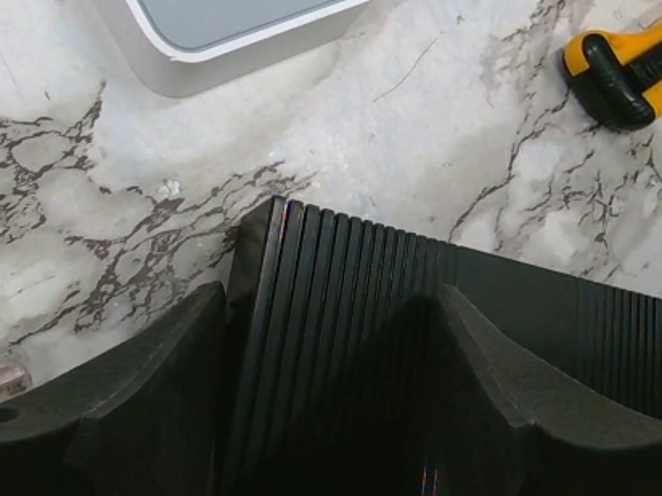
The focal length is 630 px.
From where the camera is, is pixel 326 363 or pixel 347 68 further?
pixel 347 68

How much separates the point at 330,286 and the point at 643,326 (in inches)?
3.61

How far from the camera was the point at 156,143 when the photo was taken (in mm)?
161

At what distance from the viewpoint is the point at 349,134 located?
182 mm

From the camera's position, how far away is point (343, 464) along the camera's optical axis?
13.9cm

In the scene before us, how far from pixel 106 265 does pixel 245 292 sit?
1.40 inches

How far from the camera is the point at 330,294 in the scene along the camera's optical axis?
0.142 m

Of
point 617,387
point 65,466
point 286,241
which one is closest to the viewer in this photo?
point 65,466

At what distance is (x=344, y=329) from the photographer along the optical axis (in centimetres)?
14.3

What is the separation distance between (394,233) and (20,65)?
0.324 feet

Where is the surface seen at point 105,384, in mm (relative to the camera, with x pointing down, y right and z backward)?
(19, -31, -90)

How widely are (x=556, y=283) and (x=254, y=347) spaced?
8.1cm

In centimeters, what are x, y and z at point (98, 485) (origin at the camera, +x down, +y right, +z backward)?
(2.7, -2.7, -7.4)

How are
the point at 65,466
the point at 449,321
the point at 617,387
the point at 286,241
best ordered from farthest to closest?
the point at 617,387, the point at 286,241, the point at 449,321, the point at 65,466

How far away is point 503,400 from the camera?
8.1 centimetres

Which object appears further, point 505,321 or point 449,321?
point 505,321

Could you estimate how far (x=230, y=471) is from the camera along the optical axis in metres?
0.130

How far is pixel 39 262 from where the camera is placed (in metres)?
0.147

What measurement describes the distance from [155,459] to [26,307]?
6.8 centimetres

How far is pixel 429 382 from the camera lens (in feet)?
0.477

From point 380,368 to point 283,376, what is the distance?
2.3cm

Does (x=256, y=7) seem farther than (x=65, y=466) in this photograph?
Yes

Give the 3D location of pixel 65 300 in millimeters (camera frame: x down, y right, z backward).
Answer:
(12, -61, -147)
